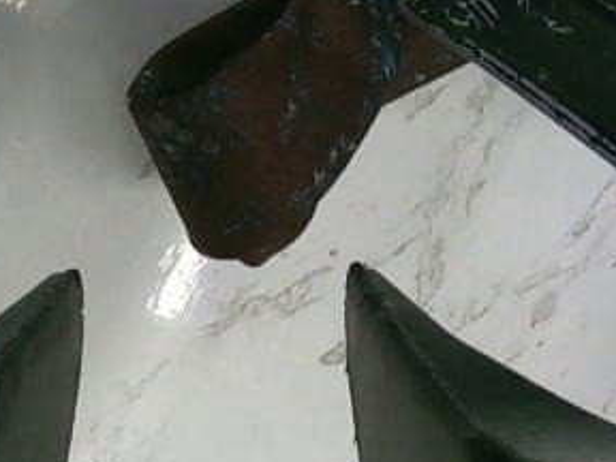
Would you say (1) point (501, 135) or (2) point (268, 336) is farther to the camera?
(1) point (501, 135)

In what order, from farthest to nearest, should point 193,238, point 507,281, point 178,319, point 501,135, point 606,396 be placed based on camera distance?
point 606,396, point 507,281, point 501,135, point 178,319, point 193,238

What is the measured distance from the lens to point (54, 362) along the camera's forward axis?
121 millimetres

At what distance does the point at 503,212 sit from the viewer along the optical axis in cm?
26.7

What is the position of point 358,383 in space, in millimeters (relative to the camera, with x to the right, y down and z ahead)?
(8, 24, 138)

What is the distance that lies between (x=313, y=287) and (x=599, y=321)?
0.150 m

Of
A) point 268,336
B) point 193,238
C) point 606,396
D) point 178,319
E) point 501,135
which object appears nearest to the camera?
point 193,238

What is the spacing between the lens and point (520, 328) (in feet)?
0.989

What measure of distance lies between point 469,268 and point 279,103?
0.128 meters

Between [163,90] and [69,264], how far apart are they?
4.9 cm

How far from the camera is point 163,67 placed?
16.2 centimetres

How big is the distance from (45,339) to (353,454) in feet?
0.585

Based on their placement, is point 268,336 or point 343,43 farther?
point 268,336

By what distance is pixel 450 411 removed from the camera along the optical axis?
0.089 m

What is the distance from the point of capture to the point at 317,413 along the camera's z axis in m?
0.257

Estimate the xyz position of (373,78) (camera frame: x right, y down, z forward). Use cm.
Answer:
(1.3, -3.2, 17.5)

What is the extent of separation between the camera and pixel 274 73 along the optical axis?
0.526ft

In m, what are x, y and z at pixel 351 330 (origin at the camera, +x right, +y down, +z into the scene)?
(0.007, 0.017, 0.144)

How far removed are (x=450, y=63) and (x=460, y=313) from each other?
0.095 m

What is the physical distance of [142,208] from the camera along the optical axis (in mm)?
187

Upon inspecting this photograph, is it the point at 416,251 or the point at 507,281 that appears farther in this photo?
the point at 507,281

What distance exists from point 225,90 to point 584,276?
7.76 inches

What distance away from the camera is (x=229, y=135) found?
0.509ft
